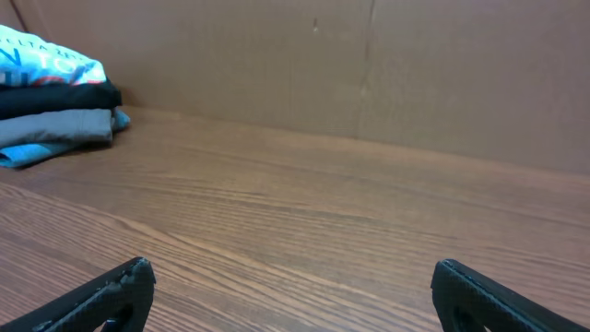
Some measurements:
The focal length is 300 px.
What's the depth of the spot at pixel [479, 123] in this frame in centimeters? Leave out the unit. 53.6
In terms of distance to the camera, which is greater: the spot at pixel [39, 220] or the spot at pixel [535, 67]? spot at pixel [535, 67]
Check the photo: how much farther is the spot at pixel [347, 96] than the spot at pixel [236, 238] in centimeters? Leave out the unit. 23.1
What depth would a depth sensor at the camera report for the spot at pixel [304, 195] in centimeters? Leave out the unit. 44.6
